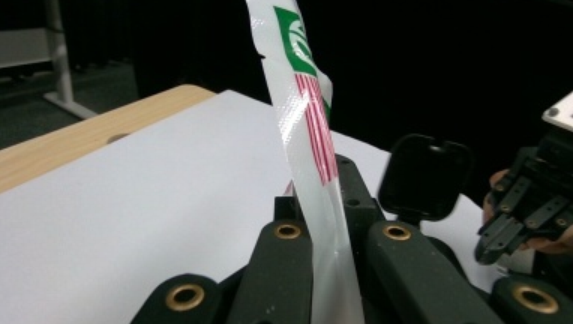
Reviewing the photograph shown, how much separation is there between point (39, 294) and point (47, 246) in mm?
49

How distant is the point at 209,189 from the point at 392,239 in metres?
0.352

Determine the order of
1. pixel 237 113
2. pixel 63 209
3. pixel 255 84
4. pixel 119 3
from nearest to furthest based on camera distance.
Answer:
pixel 63 209 → pixel 237 113 → pixel 255 84 → pixel 119 3

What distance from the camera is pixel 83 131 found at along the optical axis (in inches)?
18.74

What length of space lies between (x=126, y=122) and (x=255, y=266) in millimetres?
524

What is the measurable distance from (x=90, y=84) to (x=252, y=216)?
2.026 m

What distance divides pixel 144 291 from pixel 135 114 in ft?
1.146

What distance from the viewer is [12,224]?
306mm

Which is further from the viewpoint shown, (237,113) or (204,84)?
(204,84)

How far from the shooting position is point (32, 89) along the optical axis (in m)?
1.809

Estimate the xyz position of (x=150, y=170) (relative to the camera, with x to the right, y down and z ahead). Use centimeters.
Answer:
(-16.9, 1.0, 40.8)

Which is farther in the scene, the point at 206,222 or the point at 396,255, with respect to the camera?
the point at 206,222

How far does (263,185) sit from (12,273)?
259 mm

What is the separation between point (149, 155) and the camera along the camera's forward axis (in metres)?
0.431

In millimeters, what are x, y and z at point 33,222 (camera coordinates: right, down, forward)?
(-240, 58, 312)

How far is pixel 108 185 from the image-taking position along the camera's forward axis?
1.223 ft

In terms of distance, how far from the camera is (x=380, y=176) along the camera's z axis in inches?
19.89

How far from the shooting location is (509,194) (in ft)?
0.917

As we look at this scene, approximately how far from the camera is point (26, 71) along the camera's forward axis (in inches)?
73.62

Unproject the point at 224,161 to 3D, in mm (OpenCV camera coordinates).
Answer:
(-87, -1, 456)

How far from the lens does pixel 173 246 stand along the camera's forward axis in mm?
322

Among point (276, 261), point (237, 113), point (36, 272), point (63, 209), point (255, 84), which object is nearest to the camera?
point (276, 261)

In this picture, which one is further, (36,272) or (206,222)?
(206,222)
